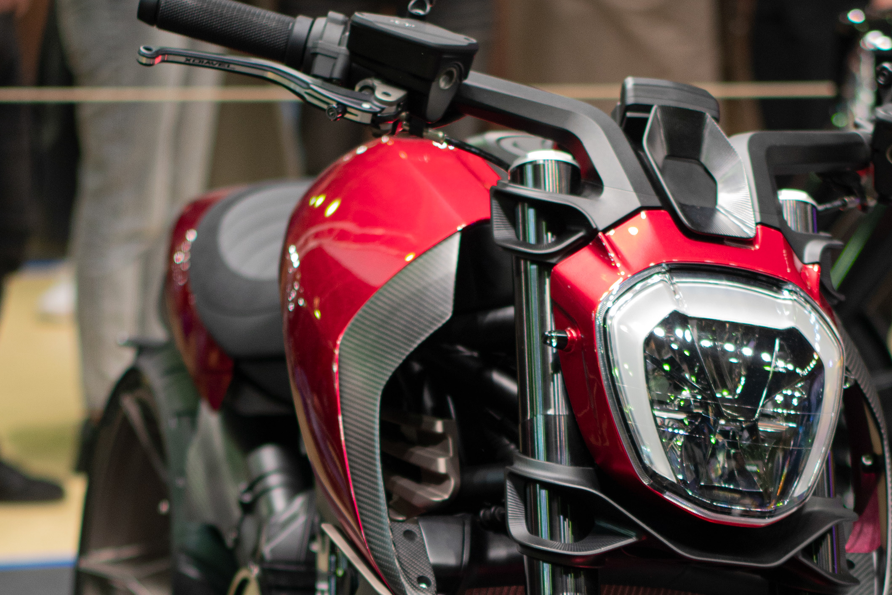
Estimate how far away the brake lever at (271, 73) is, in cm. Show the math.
Edges: (138, 54), (405, 112)
Real span ≈ 22.6 cm
Apparent span = √((405 - 138)² + (112 - 54)²) = 273 px
Focal length ≈ 3680 px
Distance from the camera = focal length × real span / apparent span = 3680 × 22.6 / 273 = 304.6 cm
